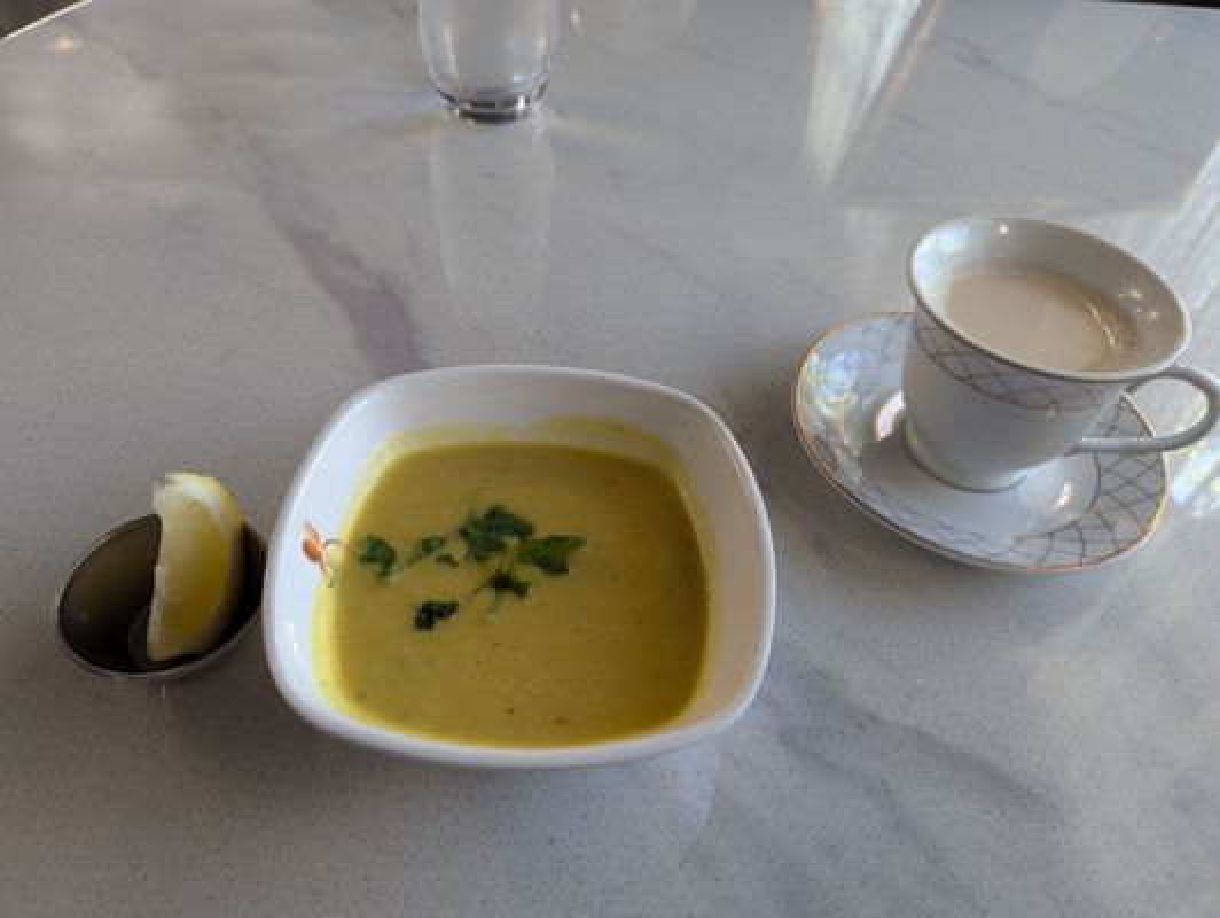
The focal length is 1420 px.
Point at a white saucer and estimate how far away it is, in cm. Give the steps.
Position in the image: (952, 515)
Opposite edges: (792, 391), (1145, 538)
Size in the image = √((1145 − 792)² + (538 − 391)²) = 382 px
Real size ≈ 12.9 cm
Depth = focal length × real size ÷ size in the image = 1420 × 12.9 ÷ 382 = 48.0 cm
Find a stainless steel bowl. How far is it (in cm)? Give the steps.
Position in the image: (124, 604)
Opposite edges: (51, 616), (262, 590)
Size in the image = √((262 − 51)² + (616 − 590)²) = 213 px
Real size ≈ 6.2 cm
Depth = focal length × real size ÷ size in the image = 1420 × 6.2 ÷ 213 = 41.3 cm
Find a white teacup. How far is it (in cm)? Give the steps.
Position in the image: (1033, 347)
Opposite edges: (904, 366), (1189, 327)
Size in the image = √((1189 − 904)² + (366 − 327)²) = 288 px
Real size ≈ 9.5 cm
Depth = focal length × real size ÷ size in the image = 1420 × 9.5 ÷ 288 = 46.8 cm
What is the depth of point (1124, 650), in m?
0.444
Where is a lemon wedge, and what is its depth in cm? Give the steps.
Position in the image: (193, 565)
Opposite edges: (186, 652), (202, 476)
Size in the image = √((202 − 186)² + (652 − 476)²) = 177 px
Real size ≈ 5.0 cm
Depth = focal length × real size ÷ size in the image = 1420 × 5.0 ÷ 177 = 40.1 cm
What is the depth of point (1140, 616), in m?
0.455
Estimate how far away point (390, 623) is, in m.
0.412
